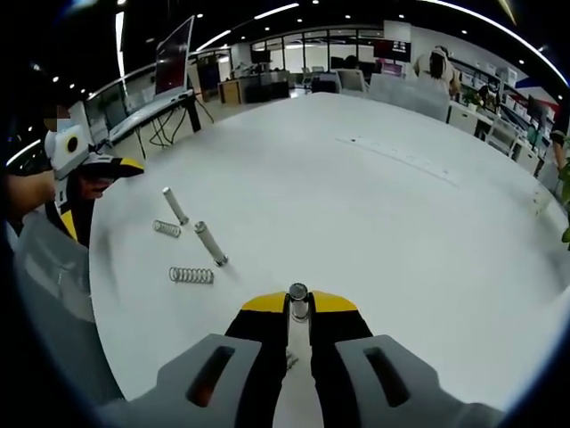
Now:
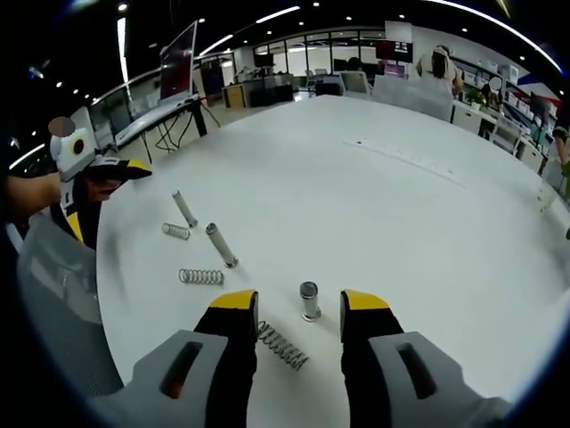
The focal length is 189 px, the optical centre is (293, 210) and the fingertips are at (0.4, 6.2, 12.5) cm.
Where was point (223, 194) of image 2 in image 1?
[215, 191]
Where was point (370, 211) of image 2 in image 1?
[364, 211]
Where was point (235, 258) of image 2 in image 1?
[225, 256]
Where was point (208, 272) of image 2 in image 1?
[198, 271]
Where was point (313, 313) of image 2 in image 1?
[303, 314]
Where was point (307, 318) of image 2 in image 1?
[297, 319]
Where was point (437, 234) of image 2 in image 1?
[432, 235]
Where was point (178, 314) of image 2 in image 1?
[170, 312]
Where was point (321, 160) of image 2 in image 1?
[315, 158]
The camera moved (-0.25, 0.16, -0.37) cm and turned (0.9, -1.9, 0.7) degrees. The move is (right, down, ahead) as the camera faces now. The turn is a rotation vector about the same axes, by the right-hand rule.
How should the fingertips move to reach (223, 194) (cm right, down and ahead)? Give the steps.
Match in image 1: (215, 191)
Lens distortion: small
Corrected for the turn = (215, 191) rotated by (-0.9, 1.9, -0.7) degrees = (222, 195)
Parallax in x = 222 - 223 = -1 px, too small to triangulate
Depth ≈ 29.2 cm
Right of the camera ≈ -11.2 cm
Down from the camera ≈ -2.5 cm
Offset = (right, down, depth) - fingertips = (-11.2, -2.5, 29.2) - (0.4, 6.2, 12.5) = (-11.6, -8.7, 16.7) cm
Is that point where the fingertips would close? no
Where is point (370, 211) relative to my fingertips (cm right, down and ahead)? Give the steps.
Match in image 1: (364, 211)
Lens distortion: small
Corrected for the turn = (364, 211) rotated by (-0.9, 1.9, -0.7) degrees = (371, 213)
Parallax in y = 213 - 211 = 2 px, too small to triangulate
Depth ≈ 23.1 cm
Right of the camera ≈ 10.1 cm
Down from the camera ≈ 0.2 cm
Offset = (right, down, depth) - fingertips = (10.1, 0.2, 23.1) - (0.4, 6.2, 12.5) = (9.7, -6.0, 10.6) cm
Is that point where the fingertips would close? no
